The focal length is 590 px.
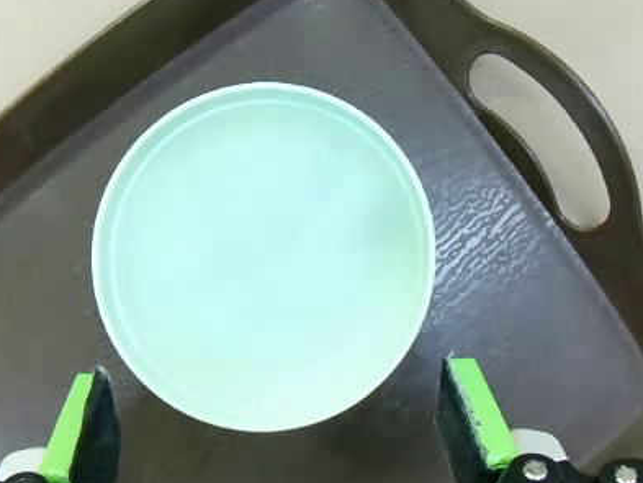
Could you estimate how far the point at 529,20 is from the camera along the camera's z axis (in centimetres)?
24.8

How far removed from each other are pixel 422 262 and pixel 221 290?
2.57 inches

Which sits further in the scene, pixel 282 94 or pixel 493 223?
pixel 493 223

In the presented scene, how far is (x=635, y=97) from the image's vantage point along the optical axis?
242 mm

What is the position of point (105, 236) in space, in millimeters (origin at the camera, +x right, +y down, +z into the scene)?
(-72, -1, 190)

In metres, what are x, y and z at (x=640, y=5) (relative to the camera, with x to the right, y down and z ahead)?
(0.157, -0.113, 0.245)

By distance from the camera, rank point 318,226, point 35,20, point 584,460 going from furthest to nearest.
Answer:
point 35,20
point 584,460
point 318,226

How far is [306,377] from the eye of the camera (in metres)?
0.18

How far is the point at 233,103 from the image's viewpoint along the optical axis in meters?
0.19

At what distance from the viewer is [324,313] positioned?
0.19 metres

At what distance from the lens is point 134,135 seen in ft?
0.82

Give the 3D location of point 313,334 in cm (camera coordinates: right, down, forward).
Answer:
(-0.3, 2.9, 18.6)

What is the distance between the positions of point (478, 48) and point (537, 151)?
0.169 ft

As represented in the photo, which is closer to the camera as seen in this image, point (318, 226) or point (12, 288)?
point (318, 226)

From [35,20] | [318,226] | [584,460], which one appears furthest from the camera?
[35,20]

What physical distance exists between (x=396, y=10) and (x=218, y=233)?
0.13 m

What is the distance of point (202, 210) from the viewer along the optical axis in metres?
0.19

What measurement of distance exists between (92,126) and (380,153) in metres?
0.14

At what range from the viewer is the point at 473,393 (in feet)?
0.41

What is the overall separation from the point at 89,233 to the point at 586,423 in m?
0.23

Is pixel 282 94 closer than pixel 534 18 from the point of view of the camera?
Yes

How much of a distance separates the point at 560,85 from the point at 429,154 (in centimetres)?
6.1

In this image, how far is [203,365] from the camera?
18.7cm
